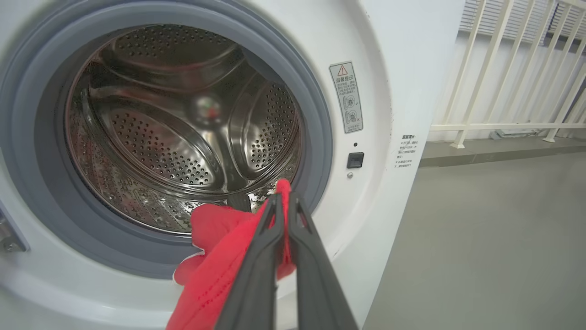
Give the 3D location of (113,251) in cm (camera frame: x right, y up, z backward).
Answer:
(-22.4, -9.3, -26.6)

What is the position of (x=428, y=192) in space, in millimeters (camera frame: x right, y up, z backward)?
(762, -95, -1252)

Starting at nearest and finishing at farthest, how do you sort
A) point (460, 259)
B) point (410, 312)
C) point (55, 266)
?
point (55, 266) → point (410, 312) → point (460, 259)

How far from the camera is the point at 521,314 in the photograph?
2.164 feet

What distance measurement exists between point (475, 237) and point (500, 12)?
143.5 cm

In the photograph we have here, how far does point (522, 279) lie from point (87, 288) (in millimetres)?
1282

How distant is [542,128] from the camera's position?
1821mm

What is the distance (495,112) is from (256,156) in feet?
6.607

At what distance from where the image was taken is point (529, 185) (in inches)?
56.96

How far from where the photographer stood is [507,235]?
103.0cm

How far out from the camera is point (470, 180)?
1403 mm

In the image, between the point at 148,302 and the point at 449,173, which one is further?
the point at 449,173

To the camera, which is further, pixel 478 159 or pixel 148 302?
pixel 478 159

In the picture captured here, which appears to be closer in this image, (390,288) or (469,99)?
(390,288)

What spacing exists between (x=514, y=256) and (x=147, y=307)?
1315mm

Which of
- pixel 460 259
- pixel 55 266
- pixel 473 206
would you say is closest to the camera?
pixel 55 266

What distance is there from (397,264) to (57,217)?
33.86 inches

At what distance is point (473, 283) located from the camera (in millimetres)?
745

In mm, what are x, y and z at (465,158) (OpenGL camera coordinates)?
(1194, 120, -1521)

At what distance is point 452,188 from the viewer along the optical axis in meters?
1.316

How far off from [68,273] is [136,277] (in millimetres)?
79

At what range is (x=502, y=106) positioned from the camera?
1.651m

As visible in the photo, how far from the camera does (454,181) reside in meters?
1.379
